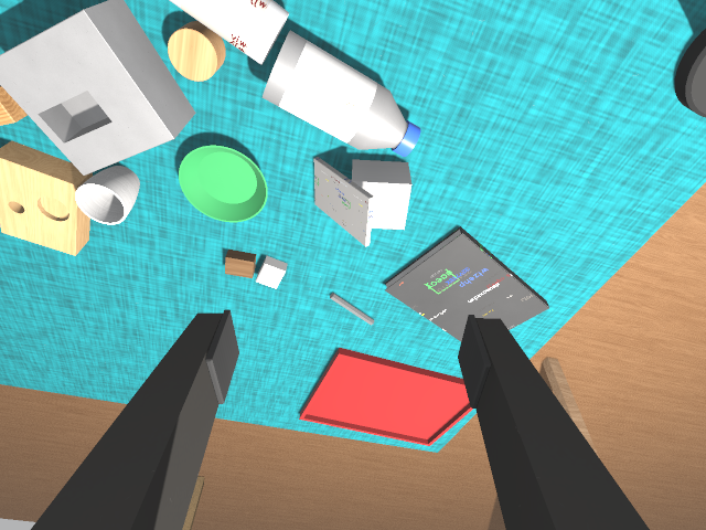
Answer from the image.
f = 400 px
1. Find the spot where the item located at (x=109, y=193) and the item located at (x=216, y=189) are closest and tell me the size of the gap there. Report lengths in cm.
5
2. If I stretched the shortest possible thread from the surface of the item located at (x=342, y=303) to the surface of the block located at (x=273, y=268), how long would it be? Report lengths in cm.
7
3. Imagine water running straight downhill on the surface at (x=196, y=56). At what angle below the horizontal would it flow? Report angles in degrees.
0
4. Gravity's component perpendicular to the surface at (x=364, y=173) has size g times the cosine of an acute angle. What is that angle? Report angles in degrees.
90
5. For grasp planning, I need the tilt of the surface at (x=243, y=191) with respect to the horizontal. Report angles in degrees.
0
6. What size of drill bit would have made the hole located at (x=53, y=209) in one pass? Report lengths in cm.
3
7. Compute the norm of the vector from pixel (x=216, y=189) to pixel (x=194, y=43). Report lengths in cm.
15
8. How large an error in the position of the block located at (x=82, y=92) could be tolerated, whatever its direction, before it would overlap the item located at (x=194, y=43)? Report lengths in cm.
2
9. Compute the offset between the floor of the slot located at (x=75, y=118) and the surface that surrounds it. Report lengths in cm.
3
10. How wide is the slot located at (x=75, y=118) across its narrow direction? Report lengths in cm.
3
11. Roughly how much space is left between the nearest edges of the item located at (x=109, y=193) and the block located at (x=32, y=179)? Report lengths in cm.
1
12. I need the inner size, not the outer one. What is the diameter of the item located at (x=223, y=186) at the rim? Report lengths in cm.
9
